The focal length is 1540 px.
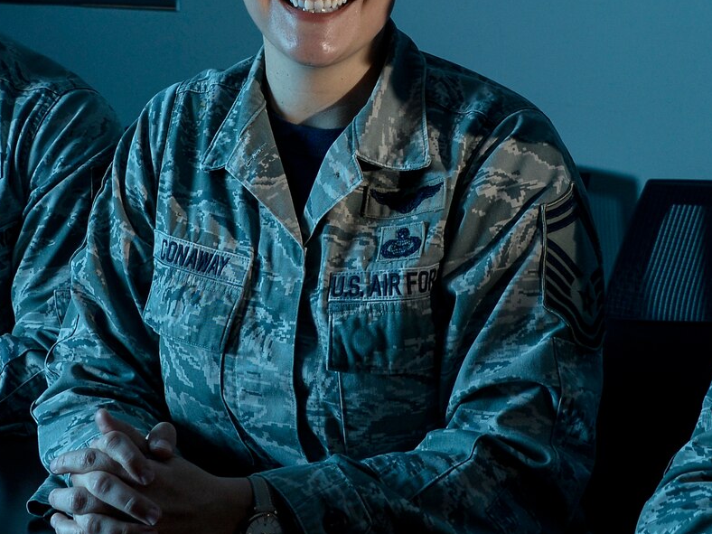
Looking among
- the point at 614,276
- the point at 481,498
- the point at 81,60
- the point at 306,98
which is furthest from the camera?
the point at 81,60

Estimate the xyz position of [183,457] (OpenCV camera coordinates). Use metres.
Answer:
(-0.21, 0.23, 1.93)

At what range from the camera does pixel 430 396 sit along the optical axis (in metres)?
1.96

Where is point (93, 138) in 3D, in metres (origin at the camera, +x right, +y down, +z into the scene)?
(-0.42, -0.21, 2.57)

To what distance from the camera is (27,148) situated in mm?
2578

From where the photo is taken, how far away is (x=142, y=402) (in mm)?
2070

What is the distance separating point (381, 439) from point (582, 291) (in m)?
0.32

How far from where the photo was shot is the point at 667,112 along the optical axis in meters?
2.75

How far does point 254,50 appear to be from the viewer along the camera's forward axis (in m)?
3.59

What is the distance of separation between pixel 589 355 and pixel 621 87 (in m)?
1.09

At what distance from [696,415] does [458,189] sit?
437 mm

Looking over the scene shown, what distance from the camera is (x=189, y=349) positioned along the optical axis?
6.69 feet

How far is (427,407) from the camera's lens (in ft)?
6.42

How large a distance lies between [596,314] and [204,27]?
202 centimetres

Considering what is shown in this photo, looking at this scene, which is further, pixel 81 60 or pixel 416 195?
pixel 81 60

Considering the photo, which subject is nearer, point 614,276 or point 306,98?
point 306,98

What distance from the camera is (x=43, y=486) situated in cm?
185

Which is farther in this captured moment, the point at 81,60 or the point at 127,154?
the point at 81,60

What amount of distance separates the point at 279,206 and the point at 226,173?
11cm

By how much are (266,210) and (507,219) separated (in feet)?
1.07

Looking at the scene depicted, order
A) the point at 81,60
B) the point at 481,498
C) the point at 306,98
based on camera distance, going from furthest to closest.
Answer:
the point at 81,60
the point at 306,98
the point at 481,498

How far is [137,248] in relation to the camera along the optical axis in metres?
2.13

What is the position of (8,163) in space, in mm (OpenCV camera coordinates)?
(-563, -168, 2580)
